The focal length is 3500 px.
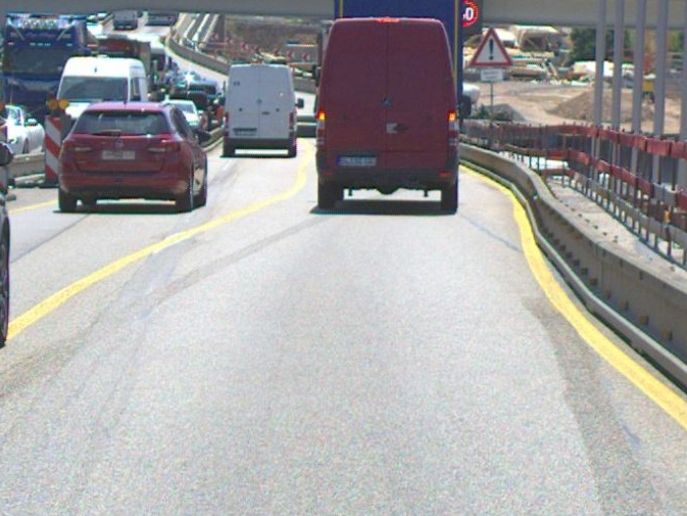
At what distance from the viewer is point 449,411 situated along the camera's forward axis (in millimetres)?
16805

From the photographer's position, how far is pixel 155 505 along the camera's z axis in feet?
42.0

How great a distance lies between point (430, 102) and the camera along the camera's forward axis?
47.0 metres

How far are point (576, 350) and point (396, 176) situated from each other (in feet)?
86.5

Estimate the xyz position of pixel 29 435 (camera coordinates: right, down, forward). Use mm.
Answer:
(-1375, 769, 15294)

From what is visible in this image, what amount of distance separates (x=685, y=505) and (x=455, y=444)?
222cm

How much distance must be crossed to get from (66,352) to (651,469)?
6.17m

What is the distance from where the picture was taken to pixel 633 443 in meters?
15.4

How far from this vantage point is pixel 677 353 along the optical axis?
68.3 ft

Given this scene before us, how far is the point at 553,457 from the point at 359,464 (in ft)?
2.99

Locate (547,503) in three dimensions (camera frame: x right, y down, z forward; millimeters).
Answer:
(766, 913, 13189)

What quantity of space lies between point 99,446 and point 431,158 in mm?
32155

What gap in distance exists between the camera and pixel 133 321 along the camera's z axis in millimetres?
22925

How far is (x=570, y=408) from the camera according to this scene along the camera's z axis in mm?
17150

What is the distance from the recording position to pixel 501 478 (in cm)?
1403

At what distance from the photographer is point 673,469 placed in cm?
1458

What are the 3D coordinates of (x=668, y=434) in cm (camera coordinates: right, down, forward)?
(147, 80, 1596)
